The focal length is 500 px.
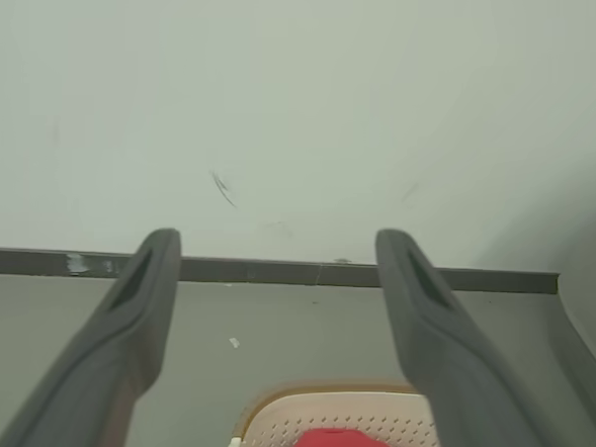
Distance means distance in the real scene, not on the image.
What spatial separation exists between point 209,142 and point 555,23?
0.424 meters

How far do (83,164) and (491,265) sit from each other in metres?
0.626

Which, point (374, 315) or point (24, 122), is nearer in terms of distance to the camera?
point (24, 122)

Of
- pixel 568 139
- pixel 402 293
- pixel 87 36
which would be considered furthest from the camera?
pixel 568 139

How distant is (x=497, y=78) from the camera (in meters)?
0.583

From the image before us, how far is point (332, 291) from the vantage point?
780 millimetres

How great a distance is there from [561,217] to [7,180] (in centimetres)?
77.8

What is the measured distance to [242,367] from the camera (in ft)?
2.142

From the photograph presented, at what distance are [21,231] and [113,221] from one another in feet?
0.418

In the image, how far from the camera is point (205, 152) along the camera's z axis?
0.616 metres

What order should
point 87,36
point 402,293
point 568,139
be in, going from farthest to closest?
1. point 568,139
2. point 87,36
3. point 402,293

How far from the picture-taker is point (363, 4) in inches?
20.08

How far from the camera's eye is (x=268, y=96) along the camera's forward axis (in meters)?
0.573

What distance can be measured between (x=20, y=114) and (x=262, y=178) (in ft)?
0.985

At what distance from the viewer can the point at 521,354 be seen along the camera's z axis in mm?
751

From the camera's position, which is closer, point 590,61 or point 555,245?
point 590,61

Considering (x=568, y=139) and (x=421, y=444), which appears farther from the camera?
(x=568, y=139)

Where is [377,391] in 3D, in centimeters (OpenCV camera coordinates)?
(7.5, 15.9, 48.8)

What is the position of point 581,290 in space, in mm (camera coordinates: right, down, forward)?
(358, 85, 642)

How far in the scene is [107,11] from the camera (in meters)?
0.490

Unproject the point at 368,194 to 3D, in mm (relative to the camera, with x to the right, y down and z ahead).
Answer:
(96, -40, 686)

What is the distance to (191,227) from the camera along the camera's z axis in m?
0.692

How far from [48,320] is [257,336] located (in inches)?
10.82
